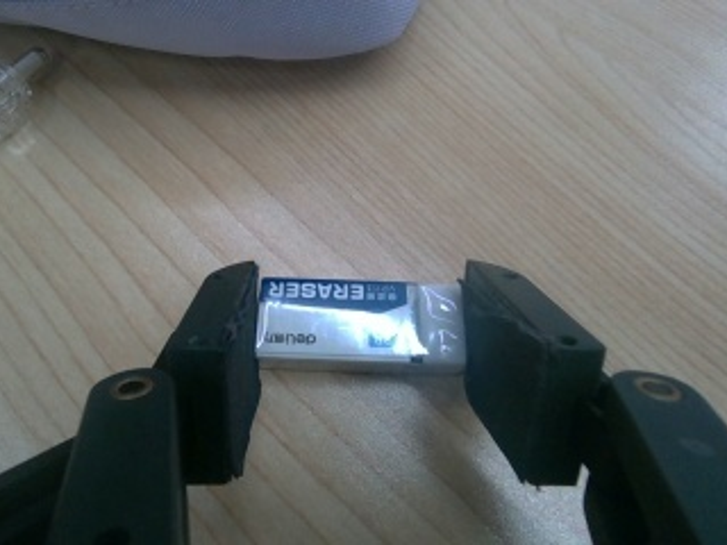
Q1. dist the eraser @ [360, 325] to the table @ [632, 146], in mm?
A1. 101 mm

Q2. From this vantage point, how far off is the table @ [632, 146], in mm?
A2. 140 mm

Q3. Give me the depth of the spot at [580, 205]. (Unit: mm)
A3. 131 mm

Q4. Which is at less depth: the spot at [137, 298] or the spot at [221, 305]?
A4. The spot at [221, 305]

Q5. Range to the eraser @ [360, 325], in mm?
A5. 86 mm

